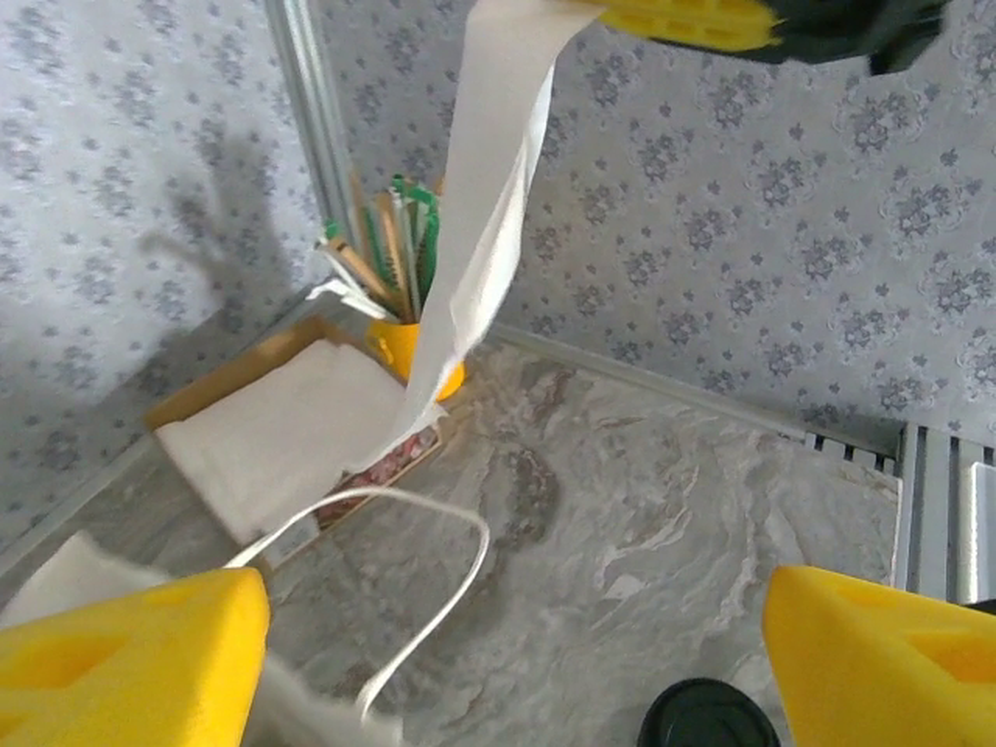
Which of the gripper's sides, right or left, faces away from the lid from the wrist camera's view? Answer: left
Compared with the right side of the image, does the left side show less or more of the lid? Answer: less
